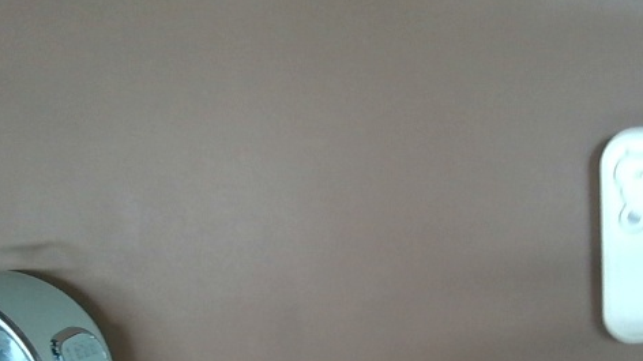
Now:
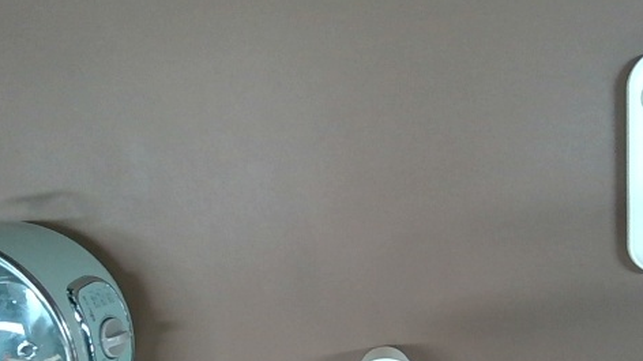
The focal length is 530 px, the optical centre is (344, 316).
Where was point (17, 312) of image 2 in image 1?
[0, 360]
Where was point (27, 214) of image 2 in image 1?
[18, 263]
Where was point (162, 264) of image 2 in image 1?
[148, 317]
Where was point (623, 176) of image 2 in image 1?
[598, 247]
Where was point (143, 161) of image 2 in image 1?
[135, 217]
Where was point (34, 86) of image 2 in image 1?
[35, 143]
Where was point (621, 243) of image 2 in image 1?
[597, 311]
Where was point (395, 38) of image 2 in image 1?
[382, 111]
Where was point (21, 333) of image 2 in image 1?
out of view
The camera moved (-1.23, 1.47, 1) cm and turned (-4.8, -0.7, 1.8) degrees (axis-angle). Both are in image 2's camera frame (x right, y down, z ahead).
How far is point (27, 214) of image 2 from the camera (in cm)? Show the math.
Same point in image 1: (18, 263)
Lens distortion: small
Without the rotation = (18, 263) rotated by (4.8, 0.7, -1.8) degrees = (21, 229)
Shift in y = 229 − 214 = 15 px
Pixels from centre = 229 − 316 = -87 px
Depth = (focal length × move down − pixels from centre × move ahead) / shift = (530 × 1.47 − (-87) × 1) / 15 = (779.1 − (-87)) / 15 = 866.1 / 15 = 57.7 cm
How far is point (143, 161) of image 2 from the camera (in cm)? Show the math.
Same point in image 1: (135, 217)
Lens distortion: small
Without the rotation = (135, 217) rotated by (4.8, 0.7, -1.8) degrees = (135, 177)
Shift in y = 177 − 161 = 16 px
Pixels from centre = 177 − 316 = -139 px
Depth = (focal length × move down − pixels from centre × move ahead) / shift = (530 × 1.47 − (-139) × 1) / 16 = (779.1 − (-139)) / 16 = 918.1 / 16 = 57.4 cm
